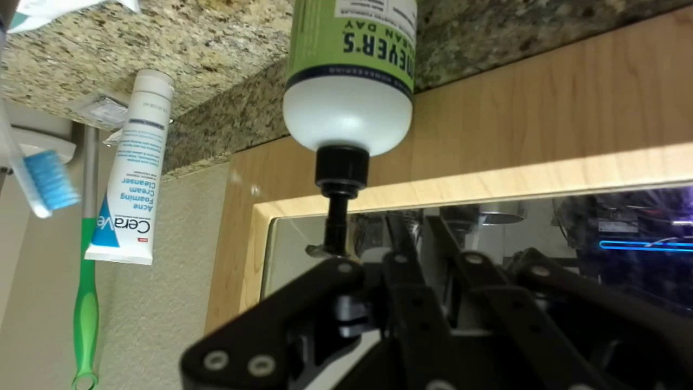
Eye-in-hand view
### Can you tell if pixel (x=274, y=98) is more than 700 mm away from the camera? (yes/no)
No.

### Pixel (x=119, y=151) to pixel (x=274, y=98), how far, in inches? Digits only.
6.3

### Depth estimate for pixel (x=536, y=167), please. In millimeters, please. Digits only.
187

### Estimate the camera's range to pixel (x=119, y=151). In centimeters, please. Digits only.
38.4

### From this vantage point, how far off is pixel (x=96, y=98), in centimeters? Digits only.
47.7

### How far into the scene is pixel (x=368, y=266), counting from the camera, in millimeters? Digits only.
133

